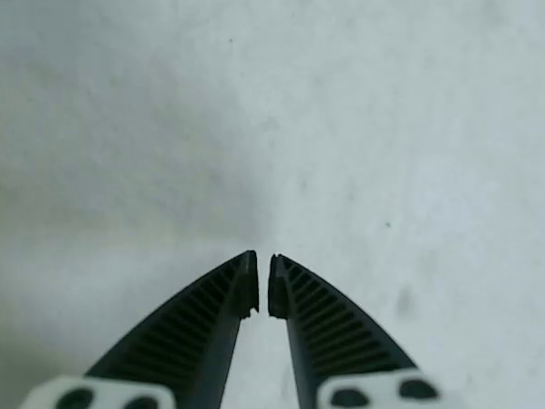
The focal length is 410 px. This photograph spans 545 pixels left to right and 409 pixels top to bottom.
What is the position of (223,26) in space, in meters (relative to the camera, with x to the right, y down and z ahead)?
(-0.014, -0.050, 0.115)

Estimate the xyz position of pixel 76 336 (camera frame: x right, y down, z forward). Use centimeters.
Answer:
(-6.9, 4.6, 14.5)

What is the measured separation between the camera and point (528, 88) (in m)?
0.12

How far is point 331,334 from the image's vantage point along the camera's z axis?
0.09 metres

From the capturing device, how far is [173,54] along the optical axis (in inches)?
4.61

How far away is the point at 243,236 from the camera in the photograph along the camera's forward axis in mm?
135

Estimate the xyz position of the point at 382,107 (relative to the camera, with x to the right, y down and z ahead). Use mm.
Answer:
(33, -29, 123)

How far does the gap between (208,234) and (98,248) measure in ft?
0.12

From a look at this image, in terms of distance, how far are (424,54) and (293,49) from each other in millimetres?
38

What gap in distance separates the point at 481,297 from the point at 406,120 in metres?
0.07

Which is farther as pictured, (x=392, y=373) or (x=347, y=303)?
(x=347, y=303)

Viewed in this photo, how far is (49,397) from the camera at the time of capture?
2.88 inches

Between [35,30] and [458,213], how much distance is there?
0.452 feet

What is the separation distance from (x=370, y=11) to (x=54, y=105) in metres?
0.09

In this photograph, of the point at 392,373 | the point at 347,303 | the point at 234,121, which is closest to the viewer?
the point at 392,373

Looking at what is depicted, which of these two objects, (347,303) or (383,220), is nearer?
(347,303)

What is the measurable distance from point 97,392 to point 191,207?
0.07 m

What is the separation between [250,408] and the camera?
0.533 ft

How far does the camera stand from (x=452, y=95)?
122 mm

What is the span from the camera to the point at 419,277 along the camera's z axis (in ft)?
0.46

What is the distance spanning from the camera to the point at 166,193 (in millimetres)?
130

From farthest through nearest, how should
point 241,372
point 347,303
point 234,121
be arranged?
point 241,372 > point 234,121 > point 347,303
